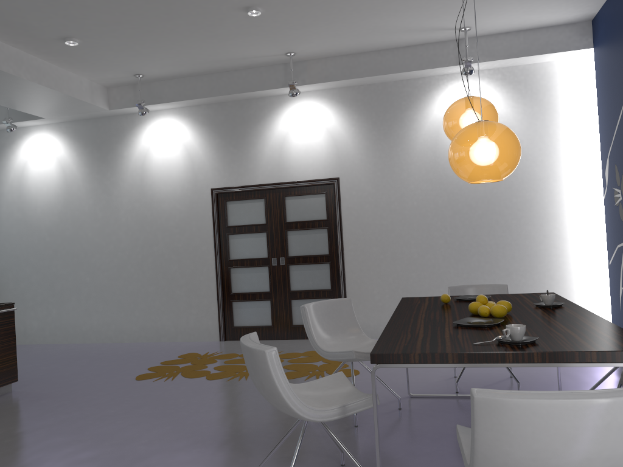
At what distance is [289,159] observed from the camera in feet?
23.1

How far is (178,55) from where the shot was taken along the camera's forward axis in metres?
6.22

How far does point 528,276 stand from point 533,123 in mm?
1811

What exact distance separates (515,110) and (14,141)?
7011 mm

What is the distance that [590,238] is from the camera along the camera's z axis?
20.3 ft

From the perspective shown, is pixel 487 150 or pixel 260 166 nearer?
pixel 487 150

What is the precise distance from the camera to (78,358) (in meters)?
6.65

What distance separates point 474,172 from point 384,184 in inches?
161

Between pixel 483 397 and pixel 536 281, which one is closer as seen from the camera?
pixel 483 397

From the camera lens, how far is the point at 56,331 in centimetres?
784

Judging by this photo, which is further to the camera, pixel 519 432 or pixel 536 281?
pixel 536 281

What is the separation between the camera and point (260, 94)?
6966 millimetres

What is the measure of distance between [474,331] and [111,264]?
615cm

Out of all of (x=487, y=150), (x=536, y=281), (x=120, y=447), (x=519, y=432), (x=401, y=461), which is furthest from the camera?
(x=536, y=281)

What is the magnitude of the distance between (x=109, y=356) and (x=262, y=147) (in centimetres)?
327

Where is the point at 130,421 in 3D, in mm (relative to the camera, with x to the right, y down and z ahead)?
(-1366, 1417, 4072)

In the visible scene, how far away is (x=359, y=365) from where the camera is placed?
5.42m

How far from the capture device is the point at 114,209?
300 inches

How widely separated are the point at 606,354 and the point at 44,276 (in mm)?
7685

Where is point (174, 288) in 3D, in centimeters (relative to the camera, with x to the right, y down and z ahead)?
(-187, 76, 740)

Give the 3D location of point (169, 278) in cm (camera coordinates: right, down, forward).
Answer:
(-195, 62, 742)

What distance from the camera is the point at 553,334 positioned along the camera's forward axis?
8.13ft

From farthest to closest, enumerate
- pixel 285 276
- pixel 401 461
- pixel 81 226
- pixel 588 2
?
pixel 81 226
pixel 285 276
pixel 588 2
pixel 401 461
